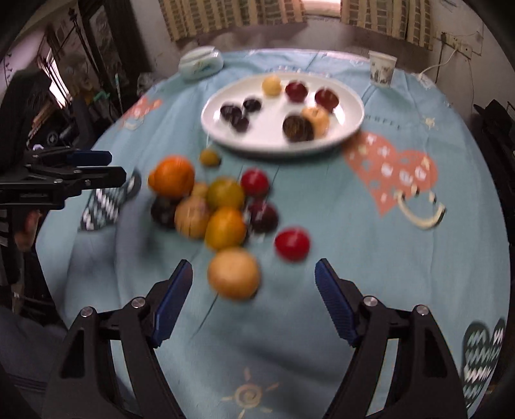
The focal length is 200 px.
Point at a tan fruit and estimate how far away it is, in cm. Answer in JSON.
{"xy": [233, 273], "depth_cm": 14.9}
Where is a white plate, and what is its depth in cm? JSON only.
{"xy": [274, 135], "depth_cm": 26.2}
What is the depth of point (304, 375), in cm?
11.8
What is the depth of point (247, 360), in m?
0.132
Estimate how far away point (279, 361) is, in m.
0.129
